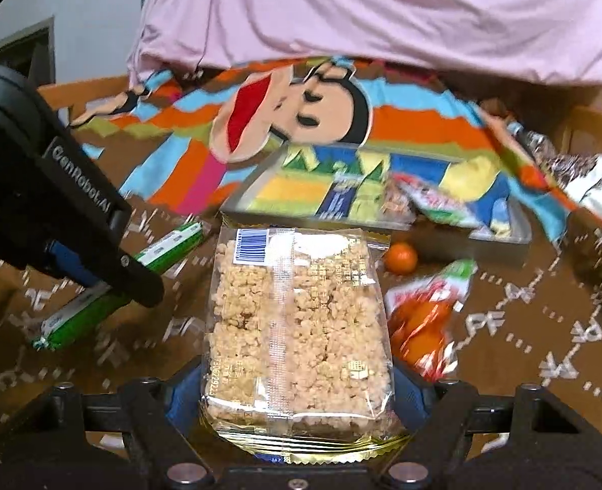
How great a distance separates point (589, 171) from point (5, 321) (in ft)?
2.482

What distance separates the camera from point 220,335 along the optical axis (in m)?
0.130

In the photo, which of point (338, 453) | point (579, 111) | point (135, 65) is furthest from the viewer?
point (135, 65)

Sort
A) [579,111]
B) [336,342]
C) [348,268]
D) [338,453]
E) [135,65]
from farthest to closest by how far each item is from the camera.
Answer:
[135,65] > [579,111] > [348,268] > [336,342] > [338,453]

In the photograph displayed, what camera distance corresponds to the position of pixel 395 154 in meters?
0.592

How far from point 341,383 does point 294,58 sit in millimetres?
857

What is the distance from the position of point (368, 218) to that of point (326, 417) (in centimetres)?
37.5

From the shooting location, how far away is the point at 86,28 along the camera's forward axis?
3.772 feet

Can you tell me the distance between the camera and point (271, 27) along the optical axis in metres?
0.866

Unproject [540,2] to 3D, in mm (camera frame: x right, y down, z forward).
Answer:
(513, -535, 567)

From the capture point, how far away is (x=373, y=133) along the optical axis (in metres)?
0.666

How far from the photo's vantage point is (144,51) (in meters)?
0.832

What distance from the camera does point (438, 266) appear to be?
1.224ft

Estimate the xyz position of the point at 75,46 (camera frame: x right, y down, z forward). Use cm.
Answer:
(-91.1, -83.0, 118.5)

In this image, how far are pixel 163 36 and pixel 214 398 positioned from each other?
100.9 cm

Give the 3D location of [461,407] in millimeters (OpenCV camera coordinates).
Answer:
(38, 38, 78)

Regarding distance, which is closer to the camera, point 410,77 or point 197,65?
point 410,77

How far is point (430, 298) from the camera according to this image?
25.1 cm

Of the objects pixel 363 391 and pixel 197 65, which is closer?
pixel 363 391

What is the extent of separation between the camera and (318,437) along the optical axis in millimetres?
108

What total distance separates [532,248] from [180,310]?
388mm

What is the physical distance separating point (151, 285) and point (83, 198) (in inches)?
2.90

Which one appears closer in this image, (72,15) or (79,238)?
(79,238)
